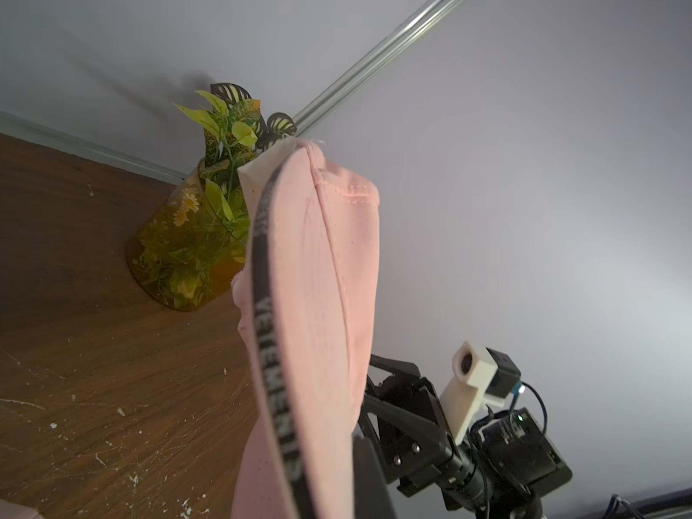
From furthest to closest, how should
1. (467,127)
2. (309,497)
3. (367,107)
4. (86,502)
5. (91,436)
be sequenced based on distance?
(367,107) > (467,127) > (91,436) > (86,502) > (309,497)

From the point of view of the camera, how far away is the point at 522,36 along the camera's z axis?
1.820ft

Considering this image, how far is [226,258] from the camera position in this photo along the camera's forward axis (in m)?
0.410

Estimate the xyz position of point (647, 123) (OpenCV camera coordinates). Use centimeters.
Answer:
(48.9, -20.6, 51.4)

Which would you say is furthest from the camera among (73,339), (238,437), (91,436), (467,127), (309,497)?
(467,127)

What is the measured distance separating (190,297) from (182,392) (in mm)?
125

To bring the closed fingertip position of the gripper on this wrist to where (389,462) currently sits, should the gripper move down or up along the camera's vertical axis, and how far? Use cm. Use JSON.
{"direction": "down", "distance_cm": 11.2}

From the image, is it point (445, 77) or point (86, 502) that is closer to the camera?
point (86, 502)

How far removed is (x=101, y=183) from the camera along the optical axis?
1.430ft

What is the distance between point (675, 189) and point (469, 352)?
1.693 feet

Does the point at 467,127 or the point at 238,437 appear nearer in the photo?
the point at 238,437

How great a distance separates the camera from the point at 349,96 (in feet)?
2.092

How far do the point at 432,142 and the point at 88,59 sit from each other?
53.9cm

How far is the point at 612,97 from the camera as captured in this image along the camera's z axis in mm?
524

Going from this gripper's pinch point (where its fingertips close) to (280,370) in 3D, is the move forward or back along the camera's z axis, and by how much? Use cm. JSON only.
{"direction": "back", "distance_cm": 3.4}

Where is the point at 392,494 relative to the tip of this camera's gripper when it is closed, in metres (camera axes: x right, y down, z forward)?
(0.110, 0.451, 0.553)

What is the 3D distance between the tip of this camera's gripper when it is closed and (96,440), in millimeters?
319

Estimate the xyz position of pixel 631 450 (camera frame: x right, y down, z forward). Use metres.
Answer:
(0.529, 0.332, 0.537)

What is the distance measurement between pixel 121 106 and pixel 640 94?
802mm

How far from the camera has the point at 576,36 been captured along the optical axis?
0.532 metres

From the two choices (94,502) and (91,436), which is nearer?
(94,502)

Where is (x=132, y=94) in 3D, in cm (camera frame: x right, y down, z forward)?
(-30.0, -21.5, 41.3)

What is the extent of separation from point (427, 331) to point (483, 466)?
0.322 metres

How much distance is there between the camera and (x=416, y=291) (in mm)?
623

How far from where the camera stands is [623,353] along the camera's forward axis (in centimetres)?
53.6

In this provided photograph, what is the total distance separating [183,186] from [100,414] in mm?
262

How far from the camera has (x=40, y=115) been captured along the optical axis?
14.42 inches
